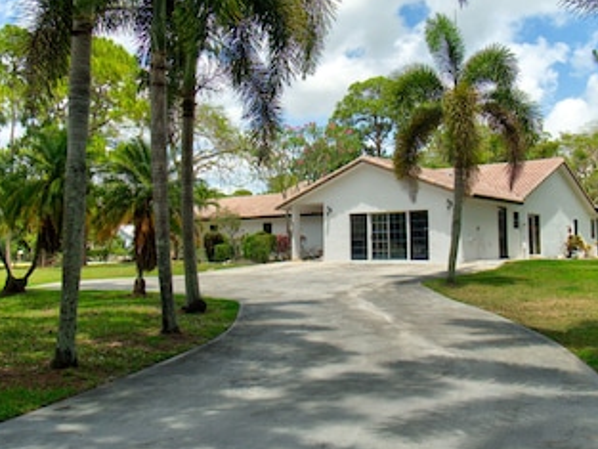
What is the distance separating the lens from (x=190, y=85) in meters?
12.3

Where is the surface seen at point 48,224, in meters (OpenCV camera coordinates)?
(-6.26, -0.01, 16.77)

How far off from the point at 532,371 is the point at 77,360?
17.6 ft

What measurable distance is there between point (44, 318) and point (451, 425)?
30.2 ft

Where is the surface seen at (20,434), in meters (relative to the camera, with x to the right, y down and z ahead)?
(-2.26, 1.70, 5.50)

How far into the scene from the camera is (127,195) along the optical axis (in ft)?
49.3

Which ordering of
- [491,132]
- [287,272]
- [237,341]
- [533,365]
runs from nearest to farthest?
1. [533,365]
2. [237,341]
3. [491,132]
4. [287,272]

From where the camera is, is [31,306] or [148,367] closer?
[148,367]

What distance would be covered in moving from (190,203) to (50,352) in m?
4.07

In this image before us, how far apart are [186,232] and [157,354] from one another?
11.6 feet

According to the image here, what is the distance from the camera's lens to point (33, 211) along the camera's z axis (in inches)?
646

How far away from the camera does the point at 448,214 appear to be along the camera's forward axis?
2642 centimetres

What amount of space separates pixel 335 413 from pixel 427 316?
6846 millimetres

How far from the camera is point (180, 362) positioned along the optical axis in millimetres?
8587

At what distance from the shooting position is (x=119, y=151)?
14.9 metres

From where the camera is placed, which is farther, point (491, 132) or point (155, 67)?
point (491, 132)

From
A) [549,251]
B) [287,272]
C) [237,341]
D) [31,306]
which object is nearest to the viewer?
[237,341]

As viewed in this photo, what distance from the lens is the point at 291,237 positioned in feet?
113

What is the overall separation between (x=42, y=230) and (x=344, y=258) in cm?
1525

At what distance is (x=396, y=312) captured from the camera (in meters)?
13.1

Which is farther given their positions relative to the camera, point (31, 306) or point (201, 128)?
point (201, 128)

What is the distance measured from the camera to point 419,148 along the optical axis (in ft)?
64.3

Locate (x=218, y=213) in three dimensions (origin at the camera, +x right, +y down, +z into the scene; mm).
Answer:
(-4394, -654, 36621)
